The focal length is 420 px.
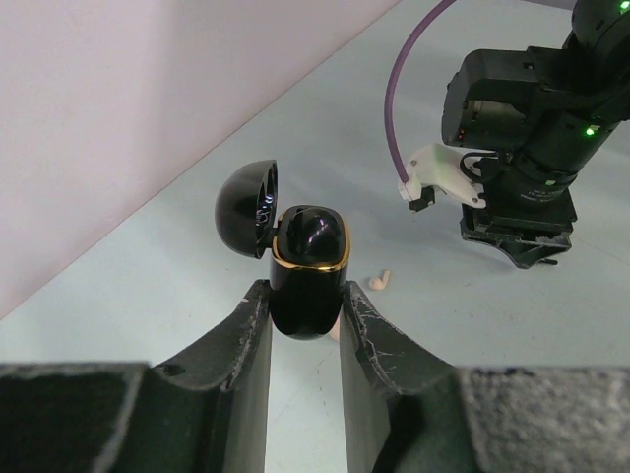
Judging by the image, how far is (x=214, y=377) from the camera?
7.2 cm

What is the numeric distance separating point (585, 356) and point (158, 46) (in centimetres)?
63.1

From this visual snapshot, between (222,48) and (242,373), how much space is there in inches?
26.00

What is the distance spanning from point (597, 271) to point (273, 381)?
372mm

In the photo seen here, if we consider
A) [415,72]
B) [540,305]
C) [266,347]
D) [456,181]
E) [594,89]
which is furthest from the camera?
[415,72]

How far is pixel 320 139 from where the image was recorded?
67.0 centimetres

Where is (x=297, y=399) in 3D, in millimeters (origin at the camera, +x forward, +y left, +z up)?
(445, 18, -171)

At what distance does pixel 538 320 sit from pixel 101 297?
54.6 cm

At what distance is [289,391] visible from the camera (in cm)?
45.1

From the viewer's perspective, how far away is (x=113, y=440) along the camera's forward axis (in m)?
0.034

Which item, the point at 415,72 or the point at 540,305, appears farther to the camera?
the point at 415,72

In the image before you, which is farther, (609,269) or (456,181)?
(609,269)

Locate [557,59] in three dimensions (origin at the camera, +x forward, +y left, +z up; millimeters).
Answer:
(298, -172, 125)

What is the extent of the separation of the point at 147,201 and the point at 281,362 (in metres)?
0.363

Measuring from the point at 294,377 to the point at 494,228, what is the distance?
256 millimetres

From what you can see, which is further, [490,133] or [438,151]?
[438,151]

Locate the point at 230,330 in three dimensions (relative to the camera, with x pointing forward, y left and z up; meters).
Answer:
(0.099, 0.020, -0.022)

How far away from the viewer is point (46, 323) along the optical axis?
0.573 meters

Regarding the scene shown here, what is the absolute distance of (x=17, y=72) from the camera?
48.0 cm

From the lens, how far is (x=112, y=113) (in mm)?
577

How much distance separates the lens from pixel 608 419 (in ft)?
0.108

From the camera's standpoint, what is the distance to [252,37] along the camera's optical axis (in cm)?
67.1

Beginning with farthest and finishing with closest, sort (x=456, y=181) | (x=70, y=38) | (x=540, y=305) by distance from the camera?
(x=70, y=38) > (x=540, y=305) > (x=456, y=181)
